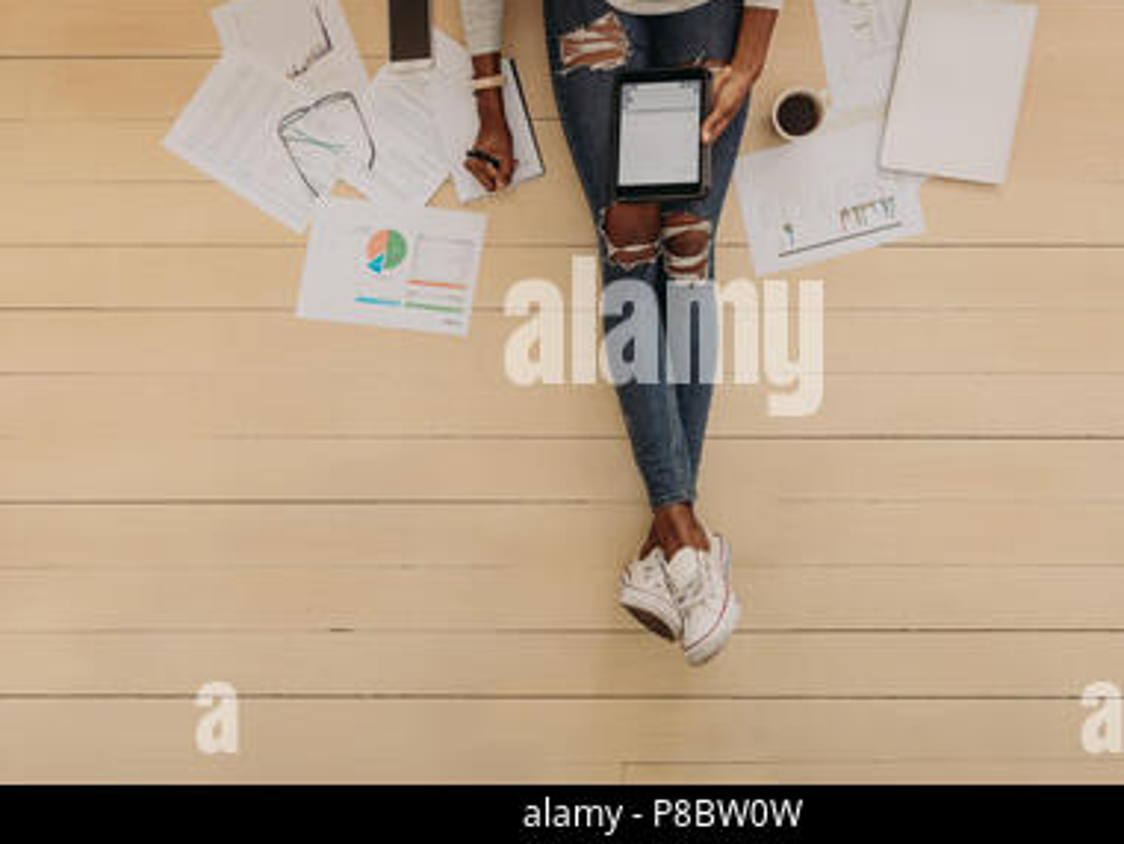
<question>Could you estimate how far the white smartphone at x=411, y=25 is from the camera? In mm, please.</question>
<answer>2054 millimeters</answer>
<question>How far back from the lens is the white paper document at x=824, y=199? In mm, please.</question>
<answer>2060 millimeters</answer>
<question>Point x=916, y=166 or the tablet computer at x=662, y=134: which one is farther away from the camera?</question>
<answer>Point x=916, y=166</answer>
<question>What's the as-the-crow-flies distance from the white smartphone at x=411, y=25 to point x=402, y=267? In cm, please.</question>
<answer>41.4 centimeters</answer>
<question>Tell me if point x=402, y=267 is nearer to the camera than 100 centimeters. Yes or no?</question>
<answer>No</answer>
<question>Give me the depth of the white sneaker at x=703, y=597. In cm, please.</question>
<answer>191.3 centimeters</answer>
